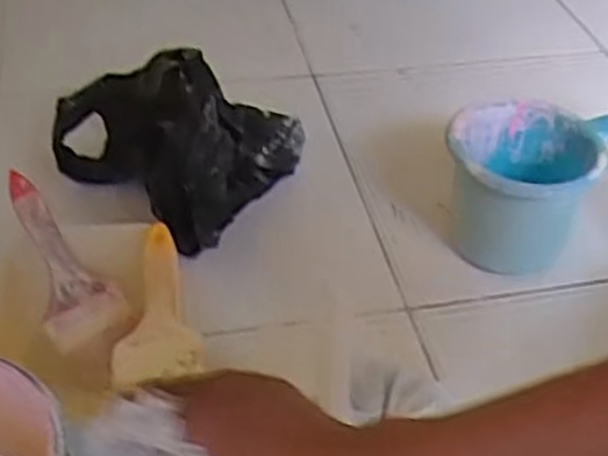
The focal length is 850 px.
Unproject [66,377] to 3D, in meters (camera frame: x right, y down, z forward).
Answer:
(-0.191, 0.120, 0.691)

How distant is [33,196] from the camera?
2.236 feet

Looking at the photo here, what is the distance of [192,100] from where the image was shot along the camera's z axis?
0.739 metres

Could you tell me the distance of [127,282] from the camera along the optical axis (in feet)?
2.297

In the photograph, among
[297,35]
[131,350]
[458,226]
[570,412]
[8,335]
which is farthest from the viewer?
[297,35]

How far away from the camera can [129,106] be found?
890 millimetres

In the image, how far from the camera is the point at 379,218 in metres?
0.863

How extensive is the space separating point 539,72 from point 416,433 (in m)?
0.840

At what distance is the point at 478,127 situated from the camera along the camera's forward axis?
818 millimetres

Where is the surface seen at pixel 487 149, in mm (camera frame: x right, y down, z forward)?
(183, -78, 843)

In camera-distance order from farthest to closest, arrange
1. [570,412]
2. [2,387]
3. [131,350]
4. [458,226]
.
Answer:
[458,226]
[131,350]
[2,387]
[570,412]

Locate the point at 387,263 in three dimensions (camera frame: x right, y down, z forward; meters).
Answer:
(0.081, 0.034, 0.815)

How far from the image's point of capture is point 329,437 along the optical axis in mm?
351

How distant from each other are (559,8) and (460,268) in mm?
870

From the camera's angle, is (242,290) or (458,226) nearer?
(242,290)

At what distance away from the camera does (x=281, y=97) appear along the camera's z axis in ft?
3.164

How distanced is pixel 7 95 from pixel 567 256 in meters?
0.747

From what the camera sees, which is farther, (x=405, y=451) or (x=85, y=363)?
(x=85, y=363)

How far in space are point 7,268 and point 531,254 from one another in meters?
0.517

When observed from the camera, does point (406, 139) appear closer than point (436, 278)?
No

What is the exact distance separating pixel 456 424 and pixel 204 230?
0.408m

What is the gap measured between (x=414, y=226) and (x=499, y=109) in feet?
0.475

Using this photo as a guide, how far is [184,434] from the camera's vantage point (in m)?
0.346
